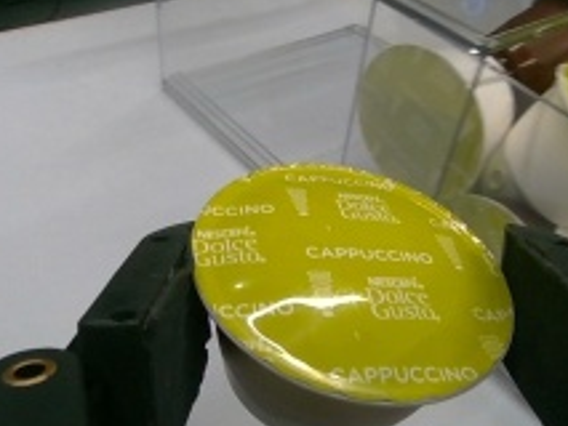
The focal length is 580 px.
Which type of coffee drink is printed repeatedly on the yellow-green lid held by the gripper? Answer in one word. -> Cappuccino
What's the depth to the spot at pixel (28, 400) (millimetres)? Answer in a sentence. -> The spot at pixel (28, 400) sits 61 millimeters from the camera.
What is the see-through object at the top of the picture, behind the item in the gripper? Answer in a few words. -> A clear plastic box
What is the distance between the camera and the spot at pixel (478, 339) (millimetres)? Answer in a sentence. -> The depth of the spot at pixel (478, 339) is 85 millimeters.
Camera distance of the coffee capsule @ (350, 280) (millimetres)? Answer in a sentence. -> From the lens, the coffee capsule @ (350, 280) is about 89 millimeters away.
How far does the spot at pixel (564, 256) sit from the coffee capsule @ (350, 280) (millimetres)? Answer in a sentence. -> In the real scene, the coffee capsule @ (350, 280) and the spot at pixel (564, 256) are separated by 33 millimeters, point to point.
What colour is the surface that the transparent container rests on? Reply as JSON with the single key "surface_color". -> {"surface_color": "white"}
